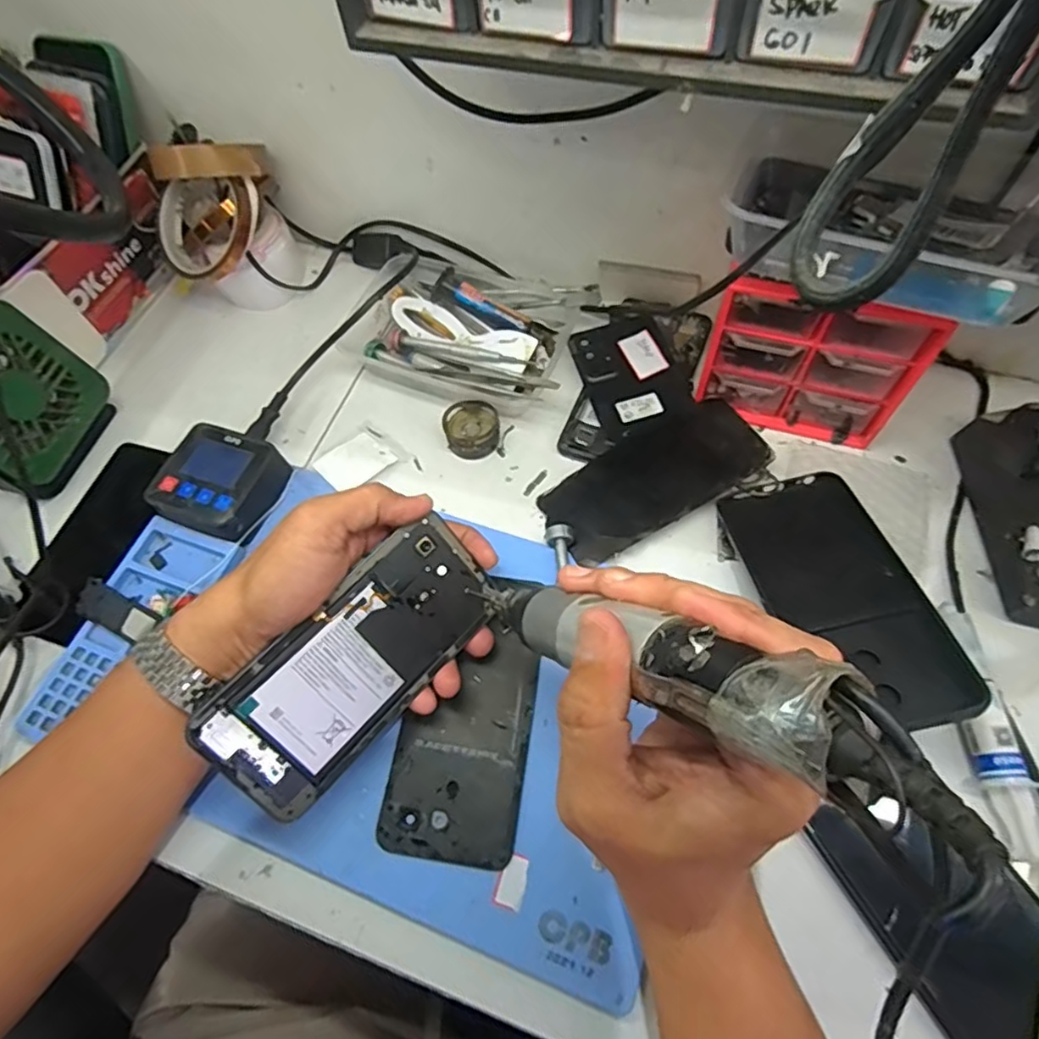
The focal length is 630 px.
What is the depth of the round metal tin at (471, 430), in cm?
46.0
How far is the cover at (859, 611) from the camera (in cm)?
36.5
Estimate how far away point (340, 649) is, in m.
0.331
